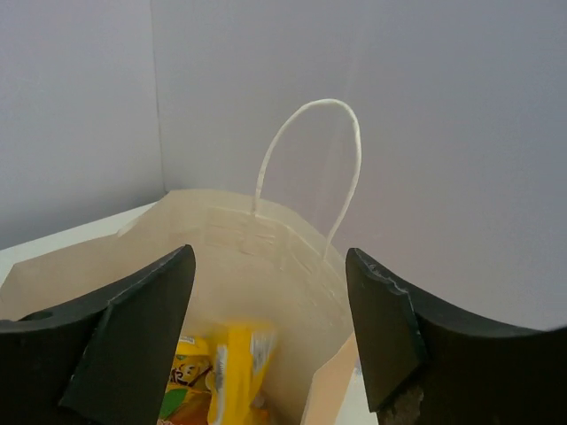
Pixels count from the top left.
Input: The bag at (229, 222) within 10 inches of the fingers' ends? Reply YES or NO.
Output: YES.
